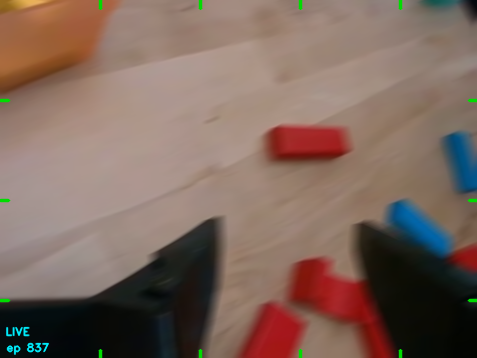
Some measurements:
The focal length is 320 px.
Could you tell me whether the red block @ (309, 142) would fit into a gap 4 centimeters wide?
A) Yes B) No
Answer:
A) Yes
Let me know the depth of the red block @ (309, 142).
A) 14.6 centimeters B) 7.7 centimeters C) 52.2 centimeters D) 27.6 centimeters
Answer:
D) 27.6 centimeters
